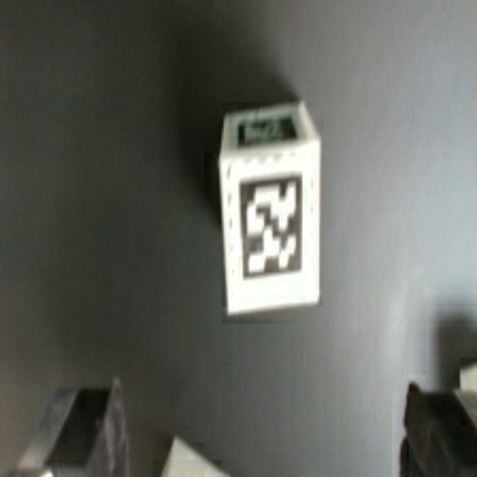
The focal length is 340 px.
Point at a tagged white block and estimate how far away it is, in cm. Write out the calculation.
Location: (271, 158)
Edges: (222, 207), (318, 207)
Size in pixels = 318 − 222 = 96 px
Physical size ≈ 3.0 cm
Distance from the camera = focal length × physical size ÷ size in pixels = 340 × 3.0 ÷ 96 = 10.6 cm
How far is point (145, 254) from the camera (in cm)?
14.0
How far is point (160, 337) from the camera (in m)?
0.149
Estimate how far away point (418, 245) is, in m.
0.140
